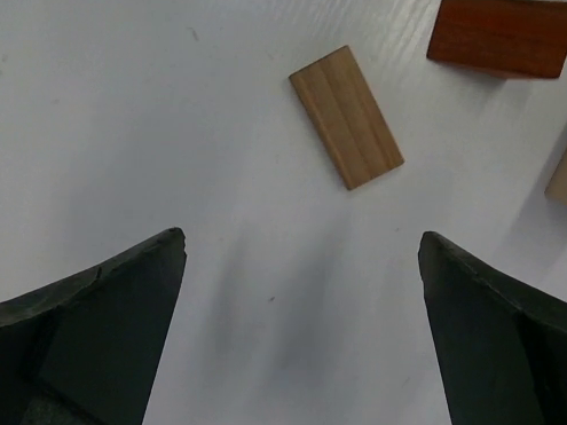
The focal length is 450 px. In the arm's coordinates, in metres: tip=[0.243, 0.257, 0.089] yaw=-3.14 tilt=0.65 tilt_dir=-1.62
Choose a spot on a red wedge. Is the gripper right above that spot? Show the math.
Red wedge: at (504, 36)
Going straight down, the gripper lands at: (301, 186)
Offset right in the image: about 0.085 m
Offset up in the image: about 0.070 m
Image right, in the arm's axes = (cos(yaw), sin(yaw)) = (cos(-3.14), sin(-3.14)) = (-1.000, -0.002)
Image up, in the arm's axes = (-sin(yaw), cos(yaw)) = (0.002, -1.000)
Move = offset right * image right + offset up * image up = 0.085 * (-1.000, -0.002) + 0.070 * (0.002, -1.000) = (-0.085, -0.070) m
Goal = tip + move = (0.243, 0.257) + (-0.085, -0.070) = (0.158, 0.187) m
Length of the move = sqrt((-0.085)^2 + (-0.070)^2) = 0.110 m
Lined up (within 0.02 m)? 0.110 >= 0.02, so no
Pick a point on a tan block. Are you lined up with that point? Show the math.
Tan block: at (346, 117)
Going straight down, the gripper lands at: (301, 186)
Offset right in the image: about 0.021 m
Offset up in the image: about 0.035 m
Image right, in the arm's axes = (cos(yaw), sin(yaw)) = (cos(-3.14), sin(-3.14)) = (-1.000, -0.002)
Image up, in the arm's axes = (-sin(yaw), cos(yaw)) = (0.002, -1.000)
Move = offset right * image right + offset up * image up = 0.021 * (-1.000, -0.002) + 0.035 * (0.002, -1.000) = (-0.021, -0.035) m
Goal = tip + move = (0.243, 0.257) + (-0.021, -0.035) = (0.222, 0.222) m
Length of the move = sqrt((-0.021)^2 + (-0.035)^2) = 0.041 m
Lined up (within 0.02 m)? 0.041 >= 0.02, so no
